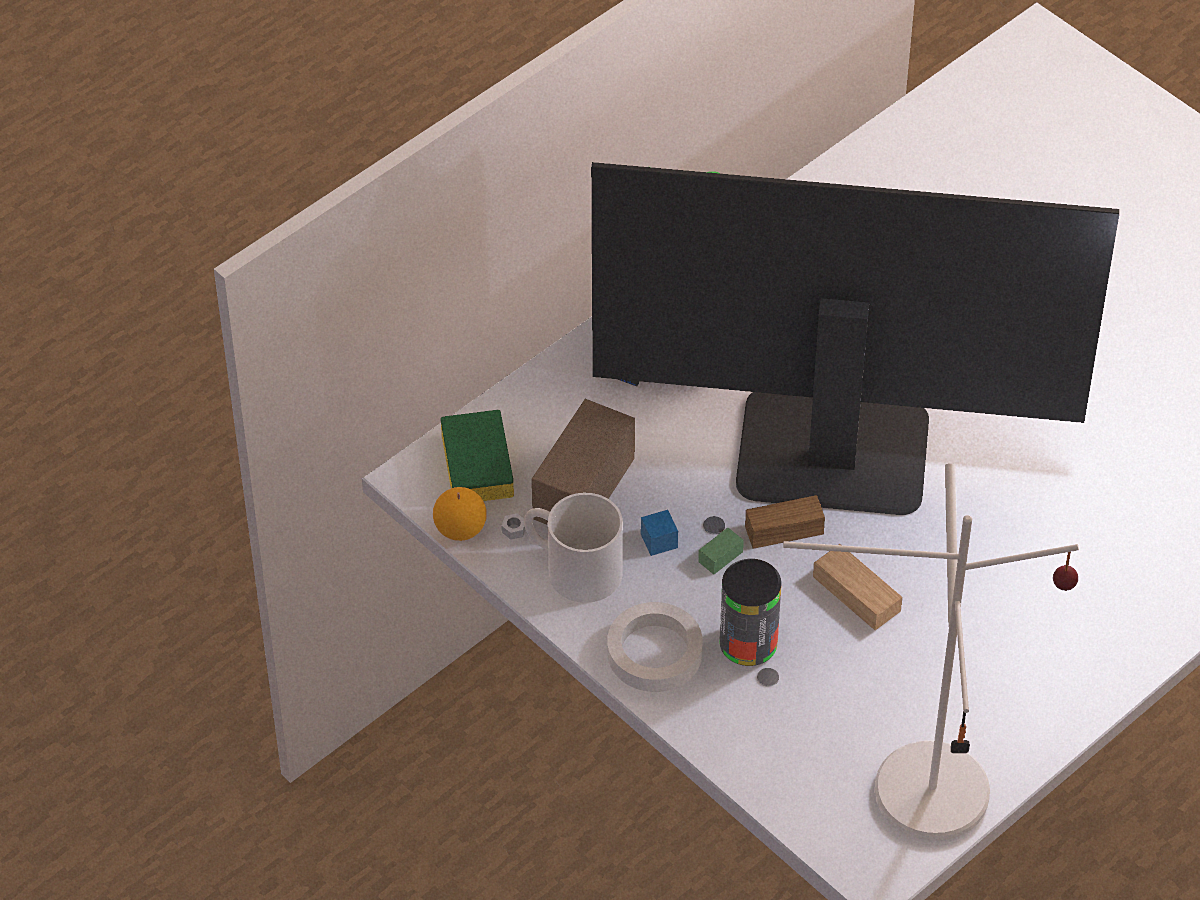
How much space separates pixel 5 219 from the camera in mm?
5530

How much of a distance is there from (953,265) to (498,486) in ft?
1.995

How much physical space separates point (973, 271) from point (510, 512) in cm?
62.7

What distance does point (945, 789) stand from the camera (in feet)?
12.373

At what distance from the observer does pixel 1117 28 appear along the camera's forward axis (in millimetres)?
5800

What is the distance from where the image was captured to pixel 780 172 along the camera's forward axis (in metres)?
4.817

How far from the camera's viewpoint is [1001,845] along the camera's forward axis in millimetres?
4780

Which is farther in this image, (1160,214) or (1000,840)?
(1000,840)

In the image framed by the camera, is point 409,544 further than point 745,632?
Yes

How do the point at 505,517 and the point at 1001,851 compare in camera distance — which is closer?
the point at 505,517

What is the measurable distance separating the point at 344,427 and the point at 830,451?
69.9 centimetres

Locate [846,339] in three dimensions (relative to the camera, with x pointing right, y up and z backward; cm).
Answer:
(27.8, 12.5, -388.0)

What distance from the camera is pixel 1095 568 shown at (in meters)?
3.979

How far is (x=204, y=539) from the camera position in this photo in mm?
5121

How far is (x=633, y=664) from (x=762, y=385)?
1.233 feet

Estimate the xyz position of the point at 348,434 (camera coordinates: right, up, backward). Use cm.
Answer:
(-32.3, 2.0, -441.6)

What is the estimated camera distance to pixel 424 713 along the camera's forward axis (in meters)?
4.922
